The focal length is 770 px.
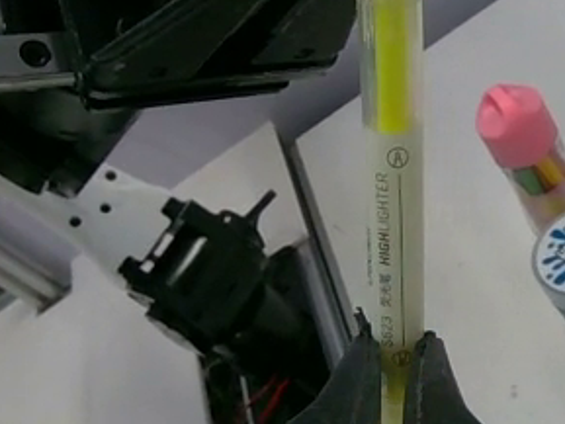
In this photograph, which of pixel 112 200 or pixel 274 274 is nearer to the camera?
pixel 112 200

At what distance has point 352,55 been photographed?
780 millimetres

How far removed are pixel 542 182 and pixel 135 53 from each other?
34.2 centimetres

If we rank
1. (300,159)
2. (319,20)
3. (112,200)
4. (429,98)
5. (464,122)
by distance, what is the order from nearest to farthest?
(319,20) → (112,200) → (464,122) → (429,98) → (300,159)

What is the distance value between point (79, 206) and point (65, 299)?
386mm

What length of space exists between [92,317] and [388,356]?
700 millimetres

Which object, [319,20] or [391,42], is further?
[319,20]

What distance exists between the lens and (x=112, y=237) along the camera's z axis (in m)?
0.495

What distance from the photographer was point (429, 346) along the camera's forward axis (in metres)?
0.132

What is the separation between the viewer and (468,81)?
0.671 metres

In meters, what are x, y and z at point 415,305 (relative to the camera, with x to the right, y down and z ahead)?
(0.023, 0.016, 0.132)

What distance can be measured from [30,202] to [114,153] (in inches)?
12.94

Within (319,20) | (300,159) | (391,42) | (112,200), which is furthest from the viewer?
(300,159)

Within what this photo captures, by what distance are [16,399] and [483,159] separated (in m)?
0.507

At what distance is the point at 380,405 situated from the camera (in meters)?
0.104

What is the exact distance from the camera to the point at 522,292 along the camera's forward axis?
0.493 meters

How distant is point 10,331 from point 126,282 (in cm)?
43.7

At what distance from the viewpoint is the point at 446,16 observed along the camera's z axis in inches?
30.32

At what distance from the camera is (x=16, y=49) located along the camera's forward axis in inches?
6.67

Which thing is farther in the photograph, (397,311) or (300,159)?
(300,159)

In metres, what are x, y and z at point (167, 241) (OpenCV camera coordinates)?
(-0.069, 0.019, 0.498)

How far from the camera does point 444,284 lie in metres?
0.542

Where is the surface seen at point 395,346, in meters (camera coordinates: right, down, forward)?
(0.020, 0.024, 0.133)
